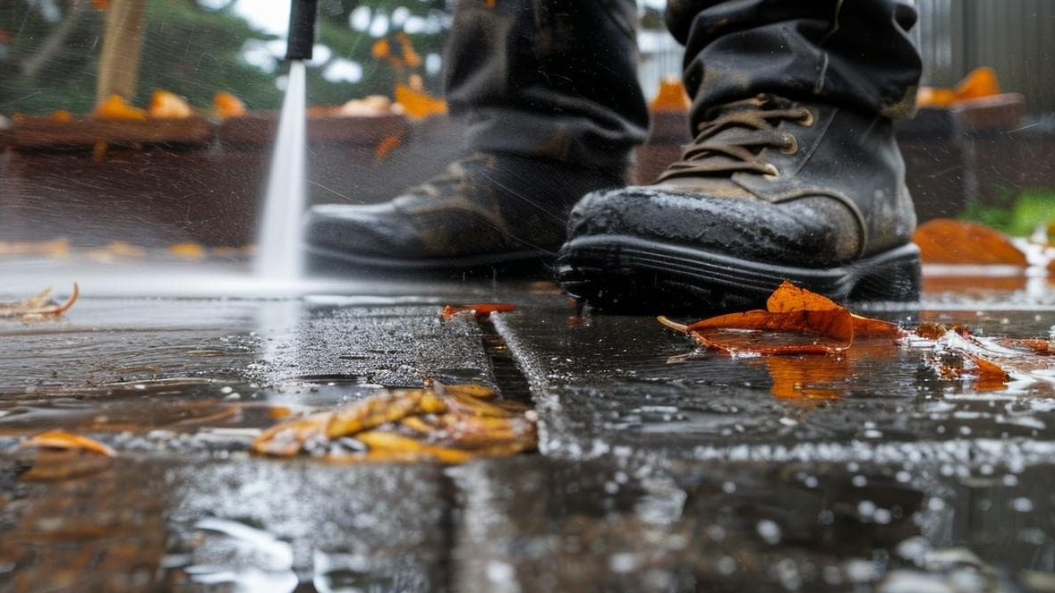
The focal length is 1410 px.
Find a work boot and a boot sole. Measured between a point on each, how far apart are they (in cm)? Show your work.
Work boot: pixel (753, 216), depth ~ 96.5 cm
Boot sole: pixel (719, 277), depth ~ 94.8 cm
Gap across the image ~ 5.0 cm
Depth gap = 96.5 - 94.8 = 1.7 cm
Distance = sqrt(gap across the image**2 + depth gap**2) = sqrt(5.0**2 + 1.7**2) = 5.3 cm
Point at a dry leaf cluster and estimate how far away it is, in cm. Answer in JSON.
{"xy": [412, 428], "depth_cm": 52.7}
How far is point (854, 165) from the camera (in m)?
1.055
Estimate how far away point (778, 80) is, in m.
1.054
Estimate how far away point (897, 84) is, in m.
1.084
